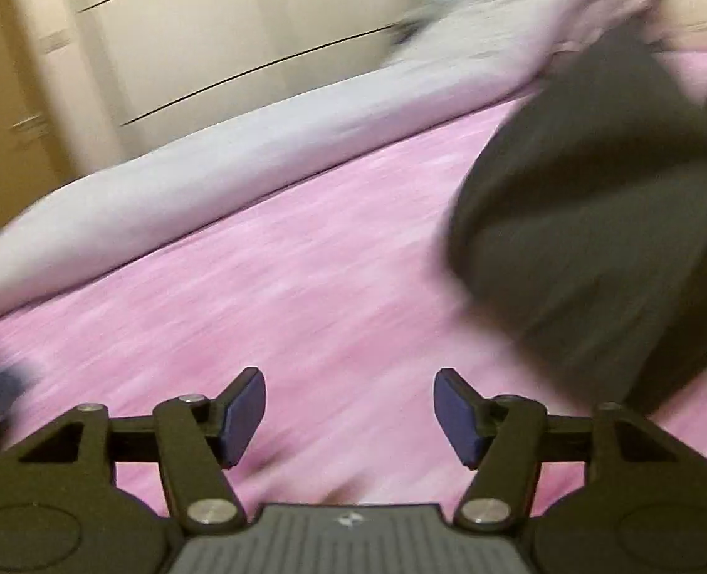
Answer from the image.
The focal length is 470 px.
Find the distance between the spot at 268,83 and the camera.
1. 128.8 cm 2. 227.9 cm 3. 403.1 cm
2

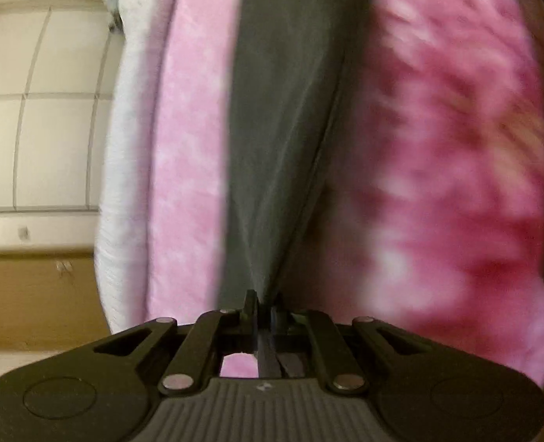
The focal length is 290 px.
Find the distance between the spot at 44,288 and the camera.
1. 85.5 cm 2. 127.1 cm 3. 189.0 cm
3

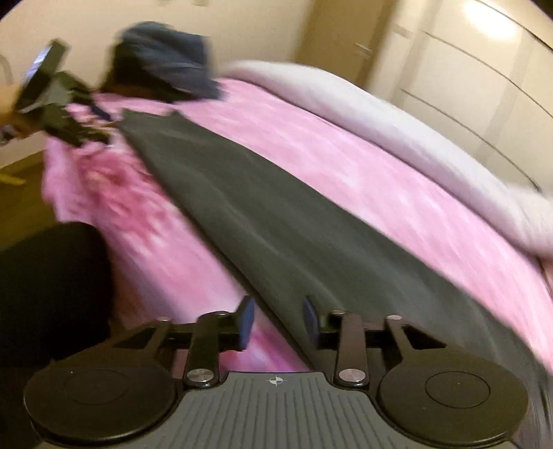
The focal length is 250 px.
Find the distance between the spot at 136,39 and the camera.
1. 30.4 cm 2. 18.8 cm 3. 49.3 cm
3

